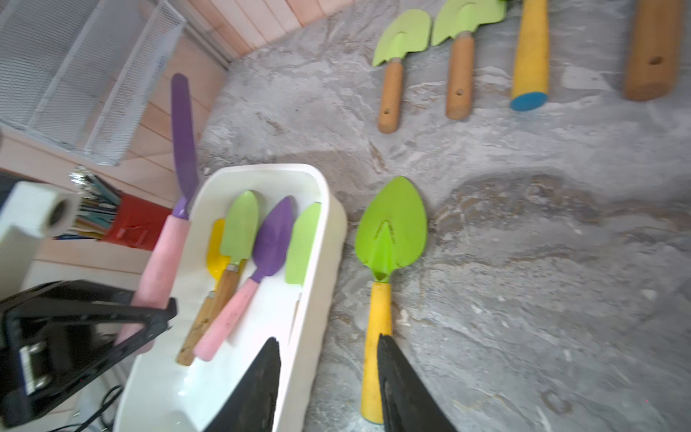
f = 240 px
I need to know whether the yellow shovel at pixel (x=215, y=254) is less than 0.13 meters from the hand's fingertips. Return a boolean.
false
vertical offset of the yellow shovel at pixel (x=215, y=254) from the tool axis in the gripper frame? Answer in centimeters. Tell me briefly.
The gripper should go 12.4 centimeters down.
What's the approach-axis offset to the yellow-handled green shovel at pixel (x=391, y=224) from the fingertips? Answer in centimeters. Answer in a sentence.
The remaining forward travel before the fingers are even with the yellow-handled green shovel at pixel (x=391, y=224) is 14.1 centimeters.
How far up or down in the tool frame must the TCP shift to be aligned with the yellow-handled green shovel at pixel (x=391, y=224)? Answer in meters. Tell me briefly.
Move 0.024 meters down.
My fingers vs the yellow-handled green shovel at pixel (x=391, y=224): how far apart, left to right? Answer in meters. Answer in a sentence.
I need to move sideways to line up with the yellow-handled green shovel at pixel (x=391, y=224), and the move is 0.056 meters to the right.
